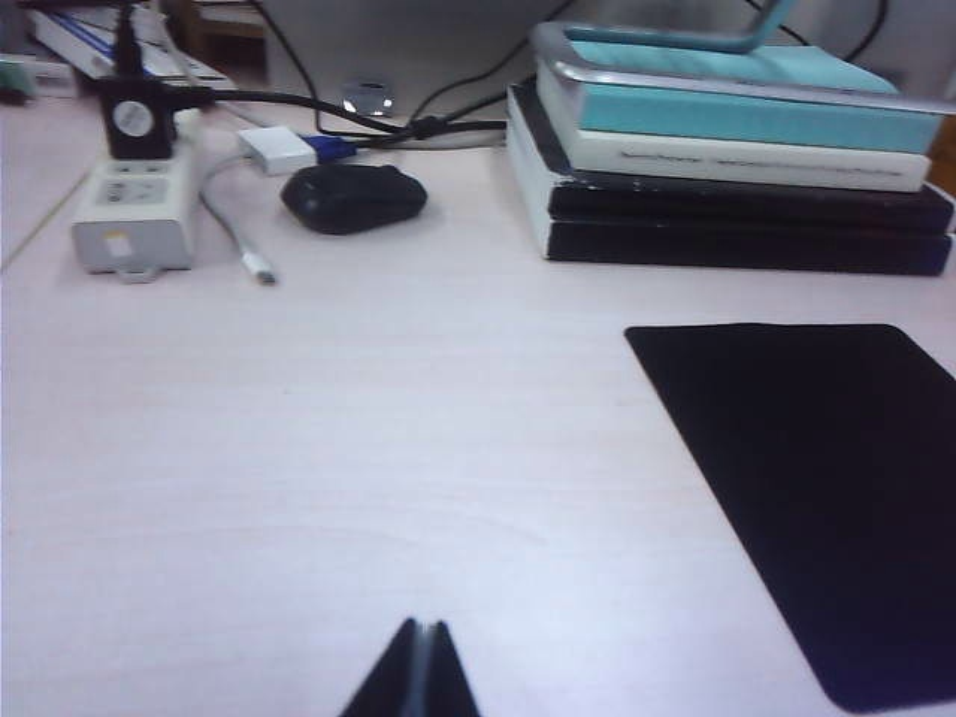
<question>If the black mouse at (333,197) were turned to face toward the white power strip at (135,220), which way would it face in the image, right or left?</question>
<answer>Left</answer>
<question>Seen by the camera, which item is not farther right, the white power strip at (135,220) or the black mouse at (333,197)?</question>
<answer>The white power strip</answer>
